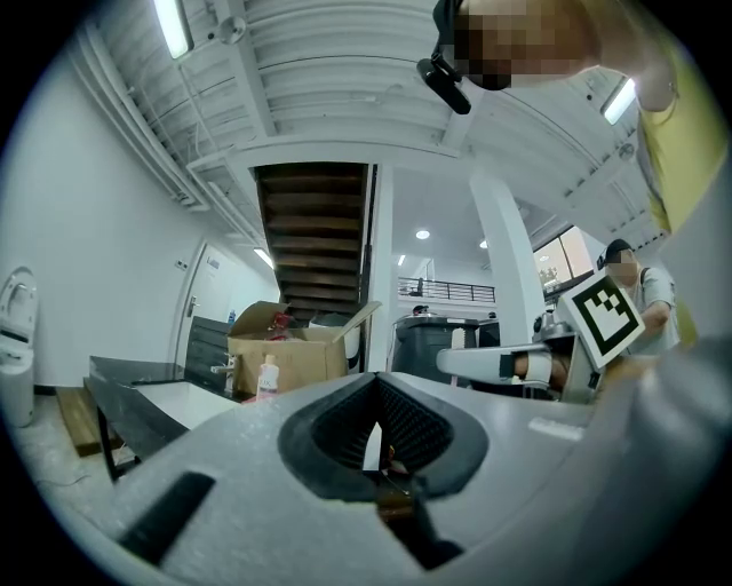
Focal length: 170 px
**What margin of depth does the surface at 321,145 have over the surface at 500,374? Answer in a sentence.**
Taking the surface at 500,374 as the reference, the surface at 321,145 is farther away by 1.07 m.

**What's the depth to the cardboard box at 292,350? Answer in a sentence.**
The estimated depth of the cardboard box at 292,350 from the camera is 0.64 m.

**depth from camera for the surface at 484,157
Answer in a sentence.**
The range from the camera to the surface at 484,157 is 1.22 m.

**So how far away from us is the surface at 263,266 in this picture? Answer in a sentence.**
The camera sees the surface at 263,266 at a depth of 3.80 m.

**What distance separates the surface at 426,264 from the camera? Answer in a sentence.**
The range from the camera to the surface at 426,264 is 7.77 m.

